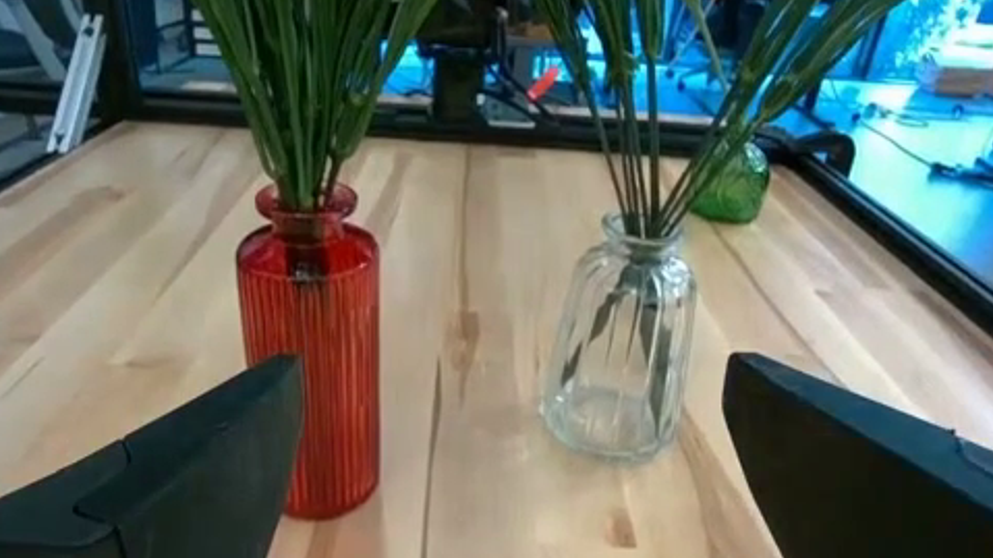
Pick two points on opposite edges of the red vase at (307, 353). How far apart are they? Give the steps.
Actual size ≈ 5.0 cm
Endpoints: (247, 353), (378, 353)
Apparent size = 378 - 247 = 131 px
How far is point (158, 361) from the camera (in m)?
0.363
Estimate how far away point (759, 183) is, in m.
0.571
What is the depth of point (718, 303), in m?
0.454
